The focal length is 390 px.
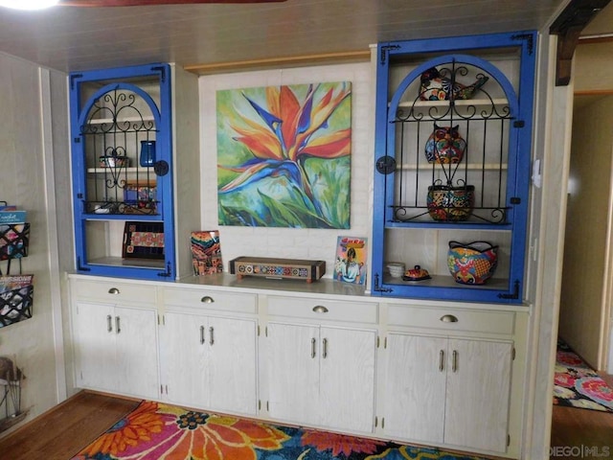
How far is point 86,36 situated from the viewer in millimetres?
2004

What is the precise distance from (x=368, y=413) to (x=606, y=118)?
2958 millimetres

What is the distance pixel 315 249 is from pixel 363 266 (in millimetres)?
353

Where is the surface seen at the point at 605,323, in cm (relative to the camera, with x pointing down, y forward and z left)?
(74, 307, -236)

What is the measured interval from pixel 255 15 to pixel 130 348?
2117 millimetres

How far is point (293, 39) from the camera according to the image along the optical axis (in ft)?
6.68

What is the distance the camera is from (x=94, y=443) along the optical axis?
2.25m

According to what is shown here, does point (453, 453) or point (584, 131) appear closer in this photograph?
point (453, 453)

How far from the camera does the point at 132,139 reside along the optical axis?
9.18ft

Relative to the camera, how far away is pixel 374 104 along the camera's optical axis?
83.7 inches

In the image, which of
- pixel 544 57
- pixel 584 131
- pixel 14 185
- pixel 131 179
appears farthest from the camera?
pixel 584 131

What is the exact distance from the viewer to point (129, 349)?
2.54 meters

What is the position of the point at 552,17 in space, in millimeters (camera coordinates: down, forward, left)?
(-960, 1759, -1112)

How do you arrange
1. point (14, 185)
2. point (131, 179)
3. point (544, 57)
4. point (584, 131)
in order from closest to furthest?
1. point (544, 57)
2. point (14, 185)
3. point (131, 179)
4. point (584, 131)

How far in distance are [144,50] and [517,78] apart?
212cm

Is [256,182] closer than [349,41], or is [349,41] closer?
[349,41]

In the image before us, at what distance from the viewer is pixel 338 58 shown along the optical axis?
230 centimetres

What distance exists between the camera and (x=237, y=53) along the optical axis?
2.24 metres

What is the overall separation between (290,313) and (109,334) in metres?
1.28

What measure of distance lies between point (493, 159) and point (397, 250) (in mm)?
771

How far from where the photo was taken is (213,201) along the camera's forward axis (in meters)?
2.73

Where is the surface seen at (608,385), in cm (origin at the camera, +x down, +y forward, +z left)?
(115, 287, -223)

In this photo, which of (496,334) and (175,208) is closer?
(496,334)
